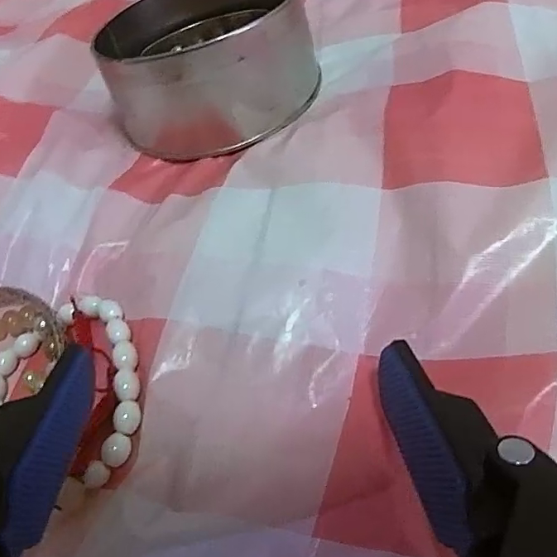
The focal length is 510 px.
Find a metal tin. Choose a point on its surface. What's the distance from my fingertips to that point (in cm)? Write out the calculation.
Where the fingertips would meet: at (241, 365), depth ≈ 12.9 cm
Metal tin: at (208, 64), depth ≈ 18.2 cm
Forward = object depth - fingertip depth = 18.2 - 12.9 = 5.3 cm
Right of the fingertips ≈ -1.2 cm
Down from the fingertips ≈ -9.6 cm
Total distance = √(forward² + right² + down²) = √(5.3² + (-1.2)² + (-9.6)²) = 11.0 cm
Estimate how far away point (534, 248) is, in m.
0.126
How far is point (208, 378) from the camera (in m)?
0.136
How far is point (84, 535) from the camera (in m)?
0.113
